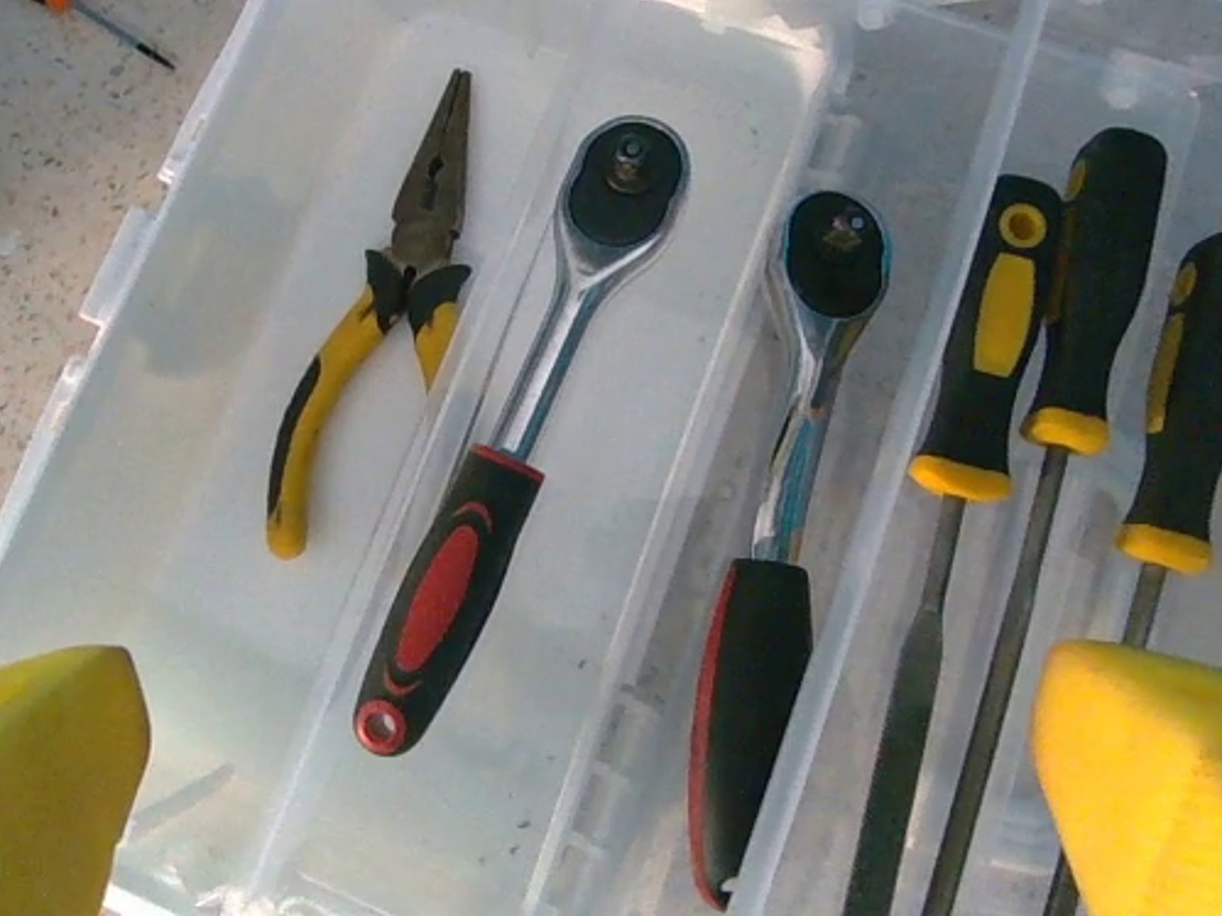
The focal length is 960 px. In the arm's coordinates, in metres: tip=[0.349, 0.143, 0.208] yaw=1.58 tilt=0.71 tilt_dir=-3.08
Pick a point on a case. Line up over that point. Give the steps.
Case: at (228, 699)
Spot straight below the gripper: (615, 621)
Gap right in the image ≈ -0.115 m
Gap up in the image ≈ -0.021 m
Image right, in the arm's axes = (cos(yaw), sin(yaw)) = (cos(1.58), sin(1.58)) = (-0.009, 1.000)
Image up, in the arm's axes = (-sin(yaw), cos(yaw)) = (-1.000, -0.009)
Move = gap right · image right + gap up · image up = -0.115 · (-0.009, 1.000) + (-0.021) · (-1.000, -0.009) = (0.022, -0.115) m
Target = tip + move = (0.349, 0.143) + (0.022, -0.115) = (0.371, 0.028) m
Length of the move = √(0.022² + (-0.115)²) = 0.117 m
Lined up already (within 0.02 m)? 0.117 ≥ 0.02, so no
